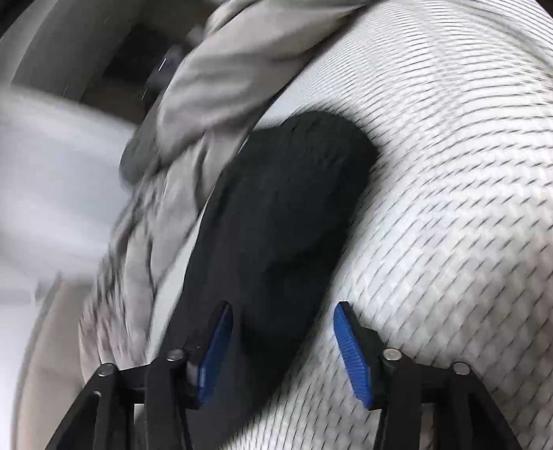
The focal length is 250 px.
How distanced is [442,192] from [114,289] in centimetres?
112.0

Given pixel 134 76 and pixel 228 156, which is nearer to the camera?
pixel 228 156

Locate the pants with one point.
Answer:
(311, 148)

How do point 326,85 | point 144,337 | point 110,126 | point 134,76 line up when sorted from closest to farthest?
1. point 326,85
2. point 144,337
3. point 110,126
4. point 134,76

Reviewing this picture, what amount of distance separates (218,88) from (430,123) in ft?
1.32

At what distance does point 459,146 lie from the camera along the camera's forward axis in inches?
4.32

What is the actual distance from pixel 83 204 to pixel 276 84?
2129mm

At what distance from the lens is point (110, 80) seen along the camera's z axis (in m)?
2.79

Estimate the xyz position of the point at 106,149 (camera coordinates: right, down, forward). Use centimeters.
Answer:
(-136.7, -63.9, 156.7)

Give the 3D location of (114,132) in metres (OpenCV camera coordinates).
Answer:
(-1.291, -0.770, 1.557)

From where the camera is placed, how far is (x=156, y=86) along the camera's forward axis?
3.01 meters

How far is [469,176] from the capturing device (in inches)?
3.93

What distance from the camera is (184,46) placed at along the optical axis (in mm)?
2966

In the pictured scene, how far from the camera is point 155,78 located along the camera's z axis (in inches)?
116.89

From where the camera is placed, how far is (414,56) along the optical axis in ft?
0.52

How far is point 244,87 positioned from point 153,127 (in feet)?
1.22

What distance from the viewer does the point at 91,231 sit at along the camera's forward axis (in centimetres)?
181.2

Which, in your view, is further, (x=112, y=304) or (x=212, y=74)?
(x=112, y=304)
